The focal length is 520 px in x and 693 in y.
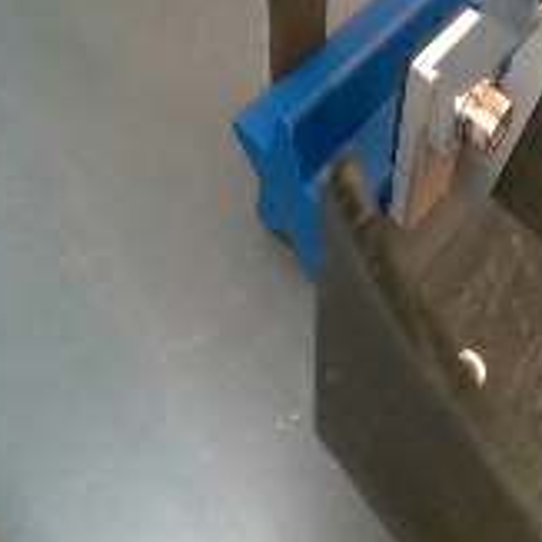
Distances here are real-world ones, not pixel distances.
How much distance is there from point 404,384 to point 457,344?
61 millimetres

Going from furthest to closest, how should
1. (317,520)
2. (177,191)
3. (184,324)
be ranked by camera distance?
(177,191), (184,324), (317,520)

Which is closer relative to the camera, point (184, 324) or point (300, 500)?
point (300, 500)

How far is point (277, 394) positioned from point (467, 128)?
0.231 ft

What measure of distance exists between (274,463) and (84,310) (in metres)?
0.065

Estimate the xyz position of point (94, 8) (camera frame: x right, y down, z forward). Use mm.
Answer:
(-72, -81, 215)

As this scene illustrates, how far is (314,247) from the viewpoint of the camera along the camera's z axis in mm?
146

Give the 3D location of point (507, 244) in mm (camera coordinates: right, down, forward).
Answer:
(69, -6, 148)

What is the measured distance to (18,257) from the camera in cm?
16.5

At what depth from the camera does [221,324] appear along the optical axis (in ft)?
0.495

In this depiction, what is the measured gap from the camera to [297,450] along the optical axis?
0.134 metres

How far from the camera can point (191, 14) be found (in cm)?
21.0

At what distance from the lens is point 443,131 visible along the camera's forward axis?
11.2 cm

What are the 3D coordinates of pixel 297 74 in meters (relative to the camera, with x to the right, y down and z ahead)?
(0.008, -0.041, 0.144)

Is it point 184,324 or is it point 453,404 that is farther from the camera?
point 184,324

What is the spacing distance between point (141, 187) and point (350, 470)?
0.315 feet

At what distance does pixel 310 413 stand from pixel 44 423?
69 millimetres

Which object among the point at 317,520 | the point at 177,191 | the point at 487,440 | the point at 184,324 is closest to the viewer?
the point at 487,440

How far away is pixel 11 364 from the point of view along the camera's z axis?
0.150m

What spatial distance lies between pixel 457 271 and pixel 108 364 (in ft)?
0.326

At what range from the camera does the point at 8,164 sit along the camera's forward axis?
0.595 feet

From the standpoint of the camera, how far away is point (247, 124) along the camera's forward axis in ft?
0.467

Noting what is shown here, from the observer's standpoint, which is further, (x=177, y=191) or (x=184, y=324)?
(x=177, y=191)
